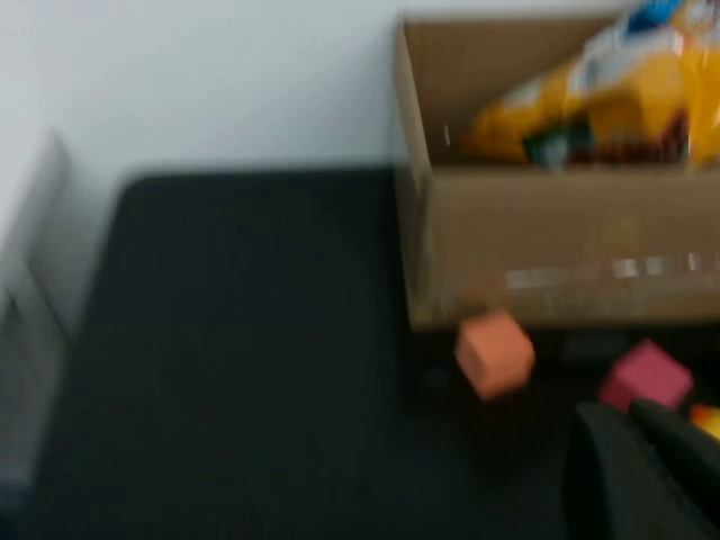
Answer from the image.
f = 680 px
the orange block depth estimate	44 centimeters
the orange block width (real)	5 centimeters
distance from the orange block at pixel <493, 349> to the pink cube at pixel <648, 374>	10 centimeters
